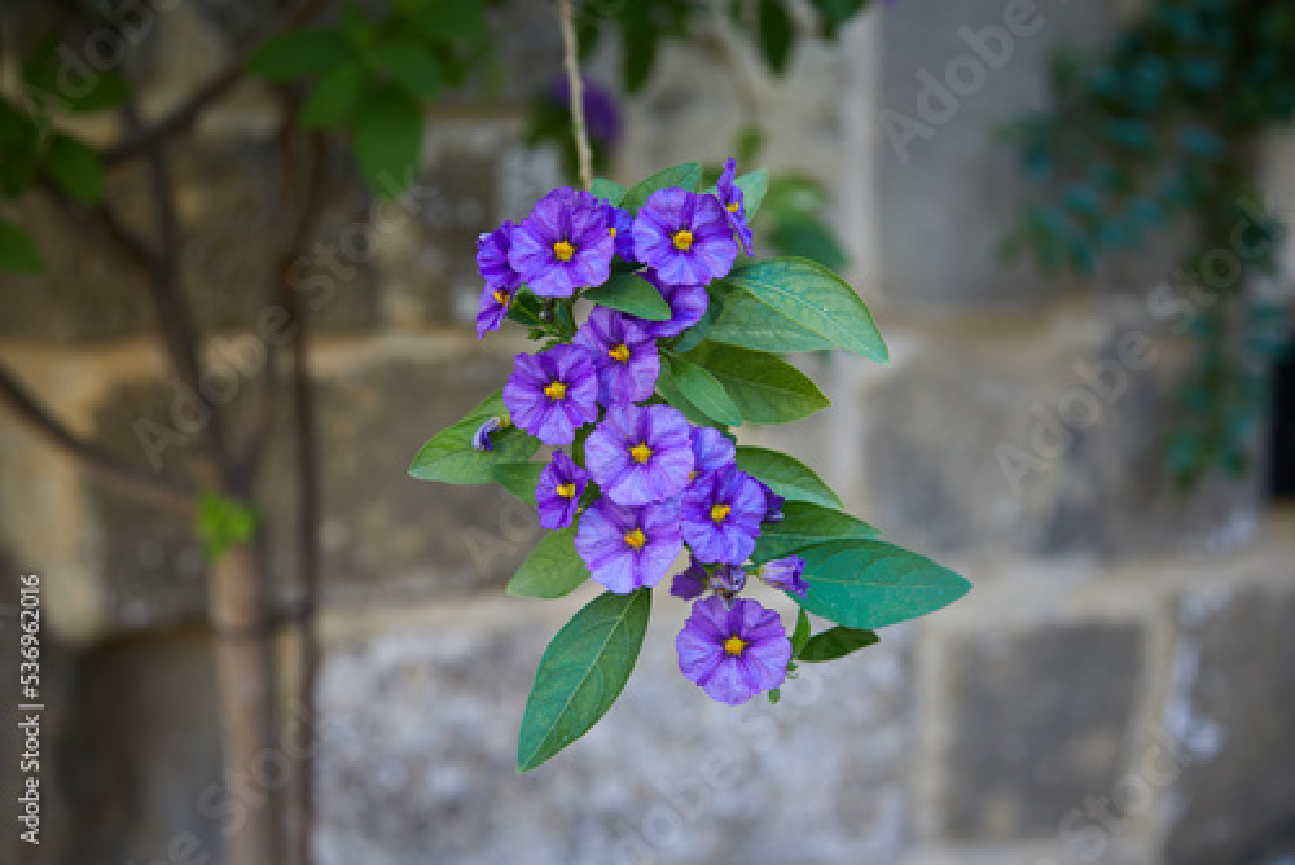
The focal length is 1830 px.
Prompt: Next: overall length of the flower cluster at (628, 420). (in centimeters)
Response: 18.4 cm

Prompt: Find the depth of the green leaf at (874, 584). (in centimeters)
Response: 64.1 cm

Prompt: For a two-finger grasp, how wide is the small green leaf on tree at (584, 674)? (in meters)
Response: 0.029 m

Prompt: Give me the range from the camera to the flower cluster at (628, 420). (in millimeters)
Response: 628 mm

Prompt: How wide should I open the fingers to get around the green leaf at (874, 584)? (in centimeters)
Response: 3.0 cm

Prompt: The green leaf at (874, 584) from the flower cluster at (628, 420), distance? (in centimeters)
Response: 10.4 cm

